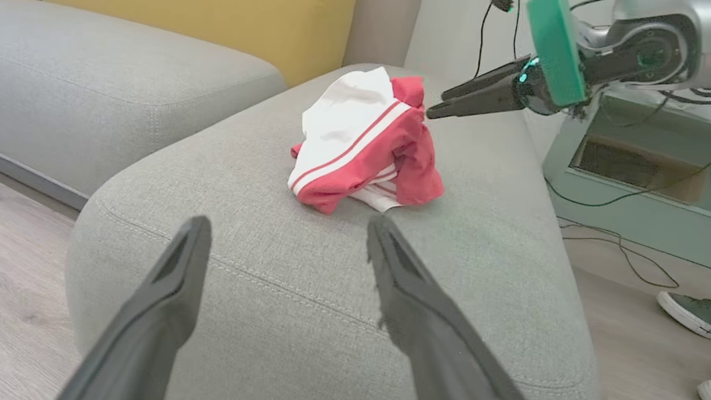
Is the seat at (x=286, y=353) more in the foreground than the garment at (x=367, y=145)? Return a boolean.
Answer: True
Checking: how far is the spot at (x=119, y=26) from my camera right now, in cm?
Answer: 97.4 centimetres
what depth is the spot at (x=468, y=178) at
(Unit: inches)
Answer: 22.5 inches
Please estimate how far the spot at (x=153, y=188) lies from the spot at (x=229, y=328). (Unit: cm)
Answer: 17.7 centimetres
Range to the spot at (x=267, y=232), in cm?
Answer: 38.4 centimetres
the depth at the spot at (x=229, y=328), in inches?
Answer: 13.9 inches
